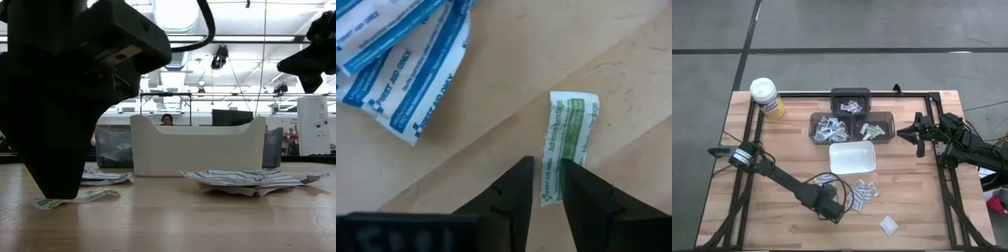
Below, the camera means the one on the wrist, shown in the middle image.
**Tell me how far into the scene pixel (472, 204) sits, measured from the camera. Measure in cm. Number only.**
6.5

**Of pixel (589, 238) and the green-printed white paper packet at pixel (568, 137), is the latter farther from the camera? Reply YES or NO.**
YES

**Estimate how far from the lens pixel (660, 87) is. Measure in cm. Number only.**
9.4

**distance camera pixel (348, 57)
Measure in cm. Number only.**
7.8

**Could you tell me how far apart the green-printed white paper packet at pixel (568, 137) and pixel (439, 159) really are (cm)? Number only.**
5.6

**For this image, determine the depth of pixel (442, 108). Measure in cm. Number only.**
9.1

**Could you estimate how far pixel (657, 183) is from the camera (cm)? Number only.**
11.0

